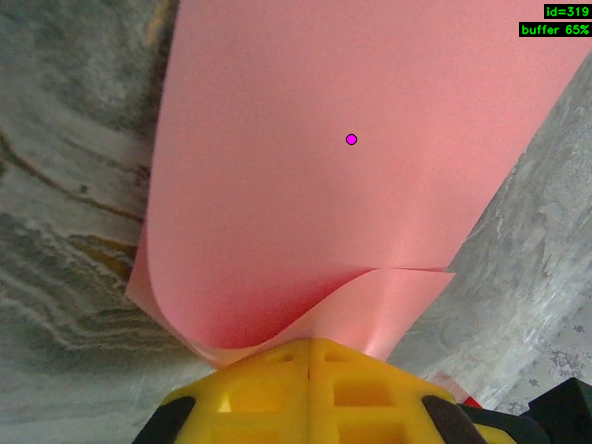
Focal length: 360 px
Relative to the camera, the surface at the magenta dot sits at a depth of 0.07 m.
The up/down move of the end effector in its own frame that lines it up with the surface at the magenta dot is 0.06 m up.
